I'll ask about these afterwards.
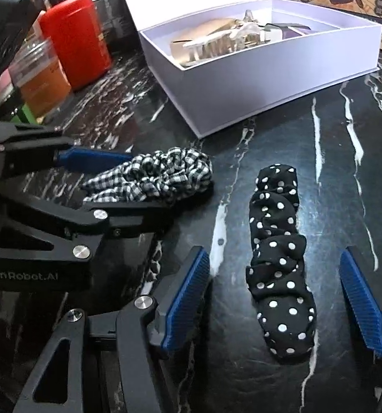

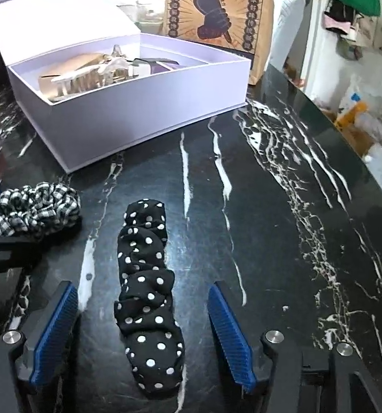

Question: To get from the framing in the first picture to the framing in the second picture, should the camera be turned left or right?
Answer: Right

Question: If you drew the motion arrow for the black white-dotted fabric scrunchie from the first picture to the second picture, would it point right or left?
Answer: Left

